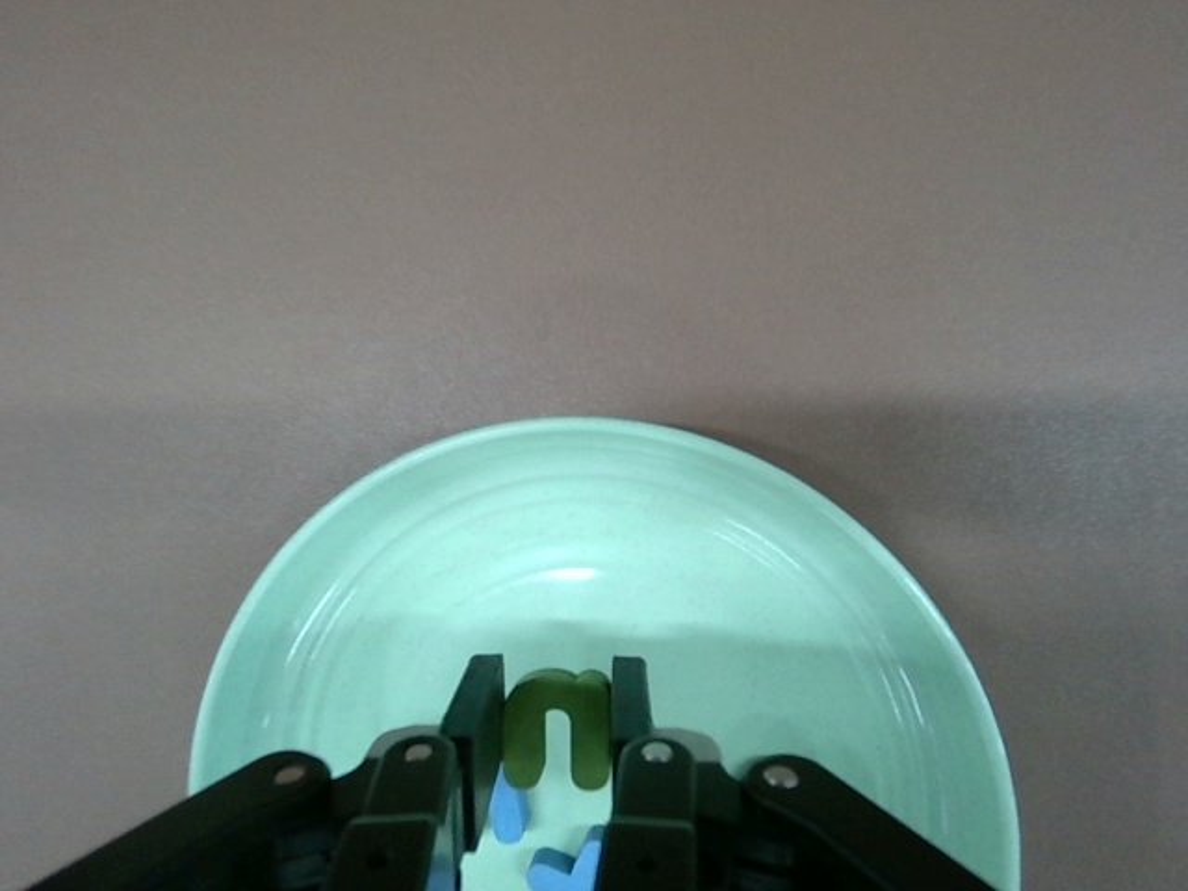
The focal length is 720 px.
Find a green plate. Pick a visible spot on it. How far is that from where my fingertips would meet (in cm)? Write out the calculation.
Where the fingertips would meet: at (554, 725), depth ≈ 16.4 cm
Green plate: at (559, 542), depth ≈ 19.0 cm
Forward = object depth − fingertip depth = 19.0 − 16.4 = 2.6 cm
Right of the fingertips ≈ 0.0 cm
Down from the fingertips ≈ -3.9 cm
Total distance = √(forward² + right² + down²) = √(2.6² + 0.0² + (-3.9)²) = 4.7 cm
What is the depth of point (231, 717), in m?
0.185
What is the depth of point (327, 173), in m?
0.207
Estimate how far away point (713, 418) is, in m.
0.193
